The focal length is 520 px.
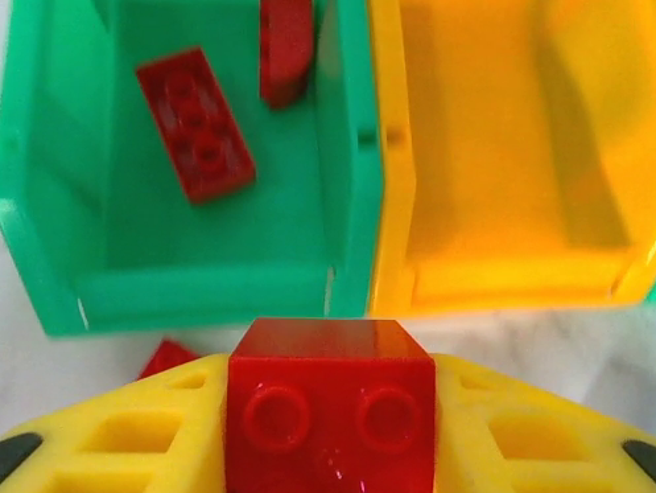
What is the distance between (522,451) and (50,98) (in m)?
0.18

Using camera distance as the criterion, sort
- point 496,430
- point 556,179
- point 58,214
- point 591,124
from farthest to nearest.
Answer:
point 556,179, point 591,124, point 58,214, point 496,430

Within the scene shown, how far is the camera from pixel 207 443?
6.8 centimetres

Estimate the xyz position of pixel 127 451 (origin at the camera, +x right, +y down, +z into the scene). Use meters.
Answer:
(-0.029, 0.030, 0.076)

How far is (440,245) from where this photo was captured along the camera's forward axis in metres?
0.24

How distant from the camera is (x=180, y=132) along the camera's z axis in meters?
0.22

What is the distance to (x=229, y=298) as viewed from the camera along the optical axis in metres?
0.19

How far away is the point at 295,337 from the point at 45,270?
0.12 m

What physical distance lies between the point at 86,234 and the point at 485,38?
8.71 inches

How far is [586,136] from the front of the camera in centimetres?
24.4

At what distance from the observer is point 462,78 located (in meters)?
0.27

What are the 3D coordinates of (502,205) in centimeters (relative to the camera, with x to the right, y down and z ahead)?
(8.6, -2.0, 25.4)

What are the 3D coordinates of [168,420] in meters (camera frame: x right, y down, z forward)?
(-0.022, 0.024, 0.071)

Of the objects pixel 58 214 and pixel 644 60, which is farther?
pixel 644 60

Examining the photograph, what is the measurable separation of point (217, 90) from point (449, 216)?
4.82 inches

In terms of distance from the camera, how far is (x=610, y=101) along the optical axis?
0.23 meters

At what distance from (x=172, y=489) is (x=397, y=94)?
0.15 meters

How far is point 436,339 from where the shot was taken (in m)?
0.24

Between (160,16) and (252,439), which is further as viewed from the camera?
(160,16)

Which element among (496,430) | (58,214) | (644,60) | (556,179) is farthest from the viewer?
(556,179)

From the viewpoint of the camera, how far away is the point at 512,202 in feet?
0.84

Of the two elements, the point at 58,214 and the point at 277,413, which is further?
the point at 58,214

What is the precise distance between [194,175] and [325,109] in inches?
2.49
